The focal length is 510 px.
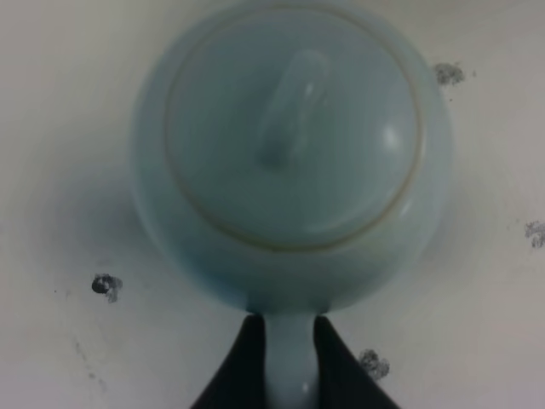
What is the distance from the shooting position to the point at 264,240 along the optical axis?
0.568 feet

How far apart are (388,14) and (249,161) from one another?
3.13 inches

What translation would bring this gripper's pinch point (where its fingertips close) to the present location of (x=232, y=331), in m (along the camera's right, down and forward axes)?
(-0.013, -0.004, -0.016)

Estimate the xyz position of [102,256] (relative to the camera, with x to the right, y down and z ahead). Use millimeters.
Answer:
(-68, 19, 202)

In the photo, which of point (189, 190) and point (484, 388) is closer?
point (189, 190)

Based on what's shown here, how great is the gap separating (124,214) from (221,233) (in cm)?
4.9

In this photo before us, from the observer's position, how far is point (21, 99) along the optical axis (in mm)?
196

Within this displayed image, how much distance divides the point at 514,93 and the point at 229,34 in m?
0.109

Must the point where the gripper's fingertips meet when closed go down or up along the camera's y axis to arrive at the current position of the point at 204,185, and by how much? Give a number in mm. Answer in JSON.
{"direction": "up", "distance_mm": 38}

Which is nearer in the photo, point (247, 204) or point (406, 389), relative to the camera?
point (247, 204)

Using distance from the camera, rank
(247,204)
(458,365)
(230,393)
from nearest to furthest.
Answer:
(230,393), (247,204), (458,365)

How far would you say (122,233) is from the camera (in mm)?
201

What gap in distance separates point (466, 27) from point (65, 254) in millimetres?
175

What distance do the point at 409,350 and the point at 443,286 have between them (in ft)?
0.094

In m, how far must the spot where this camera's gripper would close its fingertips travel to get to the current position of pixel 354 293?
0.075

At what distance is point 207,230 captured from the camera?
0.174m

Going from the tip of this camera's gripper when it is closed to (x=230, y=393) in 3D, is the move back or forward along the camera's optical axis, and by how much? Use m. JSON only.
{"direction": "back", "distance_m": 0.036}

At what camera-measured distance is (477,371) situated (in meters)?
0.206

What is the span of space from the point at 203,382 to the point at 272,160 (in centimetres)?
9.3

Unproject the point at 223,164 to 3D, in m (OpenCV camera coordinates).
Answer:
(-0.018, -0.014, 0.170)

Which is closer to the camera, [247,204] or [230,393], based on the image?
[230,393]

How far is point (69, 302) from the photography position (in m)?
0.204

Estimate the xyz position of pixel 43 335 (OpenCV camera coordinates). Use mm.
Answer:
(-92, 50, 205)

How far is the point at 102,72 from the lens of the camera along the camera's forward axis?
195 millimetres

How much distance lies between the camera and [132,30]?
7.62 inches

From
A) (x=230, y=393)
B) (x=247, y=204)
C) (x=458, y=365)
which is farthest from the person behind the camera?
(x=458, y=365)

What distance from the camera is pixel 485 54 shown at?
195 mm
